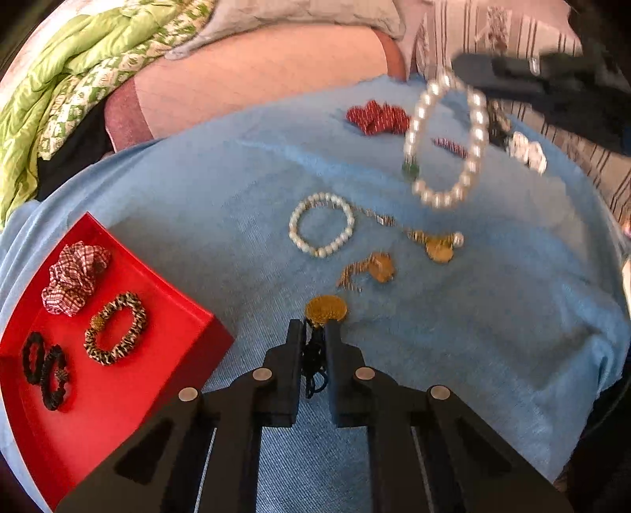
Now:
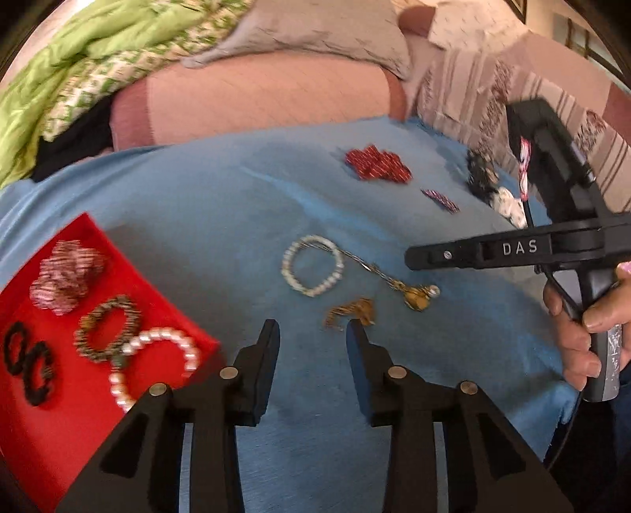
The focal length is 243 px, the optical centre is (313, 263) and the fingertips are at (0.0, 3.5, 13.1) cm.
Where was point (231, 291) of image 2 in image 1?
[237, 262]
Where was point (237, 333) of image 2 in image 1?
[245, 307]
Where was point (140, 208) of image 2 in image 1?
[141, 201]
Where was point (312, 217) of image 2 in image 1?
[316, 176]
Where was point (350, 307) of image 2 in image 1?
[365, 264]
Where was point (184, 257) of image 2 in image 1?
[186, 237]
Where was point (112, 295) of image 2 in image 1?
[118, 291]
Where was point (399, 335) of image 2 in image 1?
[421, 291]
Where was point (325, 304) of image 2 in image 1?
[338, 263]
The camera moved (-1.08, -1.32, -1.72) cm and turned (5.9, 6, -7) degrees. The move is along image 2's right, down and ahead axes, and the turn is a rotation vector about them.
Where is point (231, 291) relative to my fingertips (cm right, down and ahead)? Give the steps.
Match in image 1: (237, 262)
Lens distortion: small
With the camera's turn undone = (237, 262) rotated by (-5.9, -6, 7) degrees = (207, 276)
Shift in x = 207 − 231 = -24 px
Pixels from centre = 207 − 313 = -106 px
Depth = (focal length × move right − pixels from centre × move ahead) ÷ shift = (243 × (-1.08) − (-106) × (-1.72)) ÷ (-24) = (-262.44 − 182.32) ÷ (-24) = -444.76 ÷ (-24) = 18.5 cm
Right of the camera ≈ -6.5 cm
Down from the camera ≈ 2.2 cm
Offset = (right, down, depth) − fingertips = (-6.5, 2.2, 18.5) − (0.0, 3.5, 13.1) = (-6.5, -1.3, 5.4) cm
Would the fingertips close on that exact spot? no
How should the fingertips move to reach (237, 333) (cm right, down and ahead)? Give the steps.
Match in image 1: (245, 307)
Lens distortion: small
With the camera's turn undone = (245, 307) rotated by (-5.9, -6, 7) degrees = (208, 325)
Shift in x = 208 − 237 = -29 px
Pixels from centre = 208 − 313 = -105 px
Depth = (focal length × move right − pixels from centre × move ahead) ÷ shift = (243 × (-1.08) − (-105) × (-1.72)) ÷ (-29) = (-262.44 − 180.6) ÷ (-29) = -443.04 ÷ (-29) = 15.3 cm
Right of the camera ≈ -5.1 cm
Down from the camera ≈ 4.7 cm
Offset = (right, down, depth) − fingertips = (-5.1, 4.7, 15.3) − (0.0, 3.5, 13.1) = (-5.1, 1.2, 2.2) cm
Would the fingertips close on that exact spot? no
